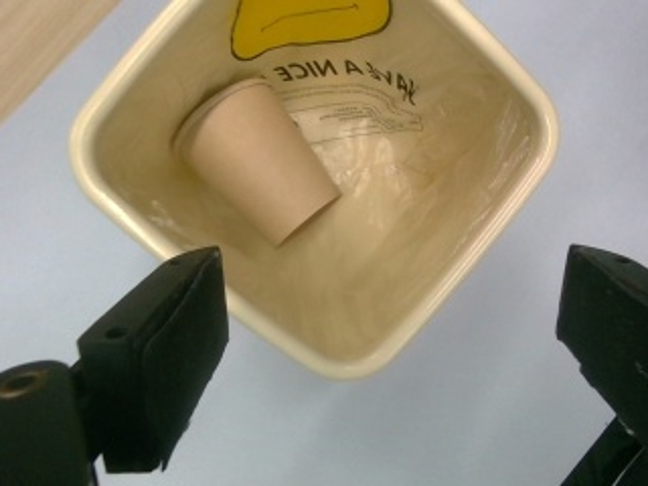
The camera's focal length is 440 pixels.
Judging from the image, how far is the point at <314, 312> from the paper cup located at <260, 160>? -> Somewhere around 9.3 centimetres.
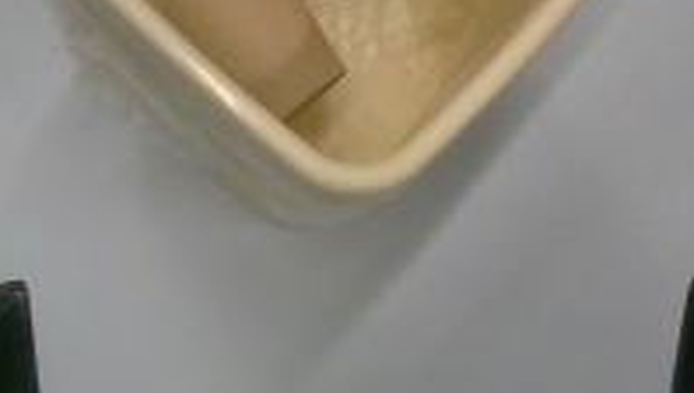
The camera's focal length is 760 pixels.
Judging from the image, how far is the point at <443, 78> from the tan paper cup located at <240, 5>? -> Somewhere around 11.8 centimetres.
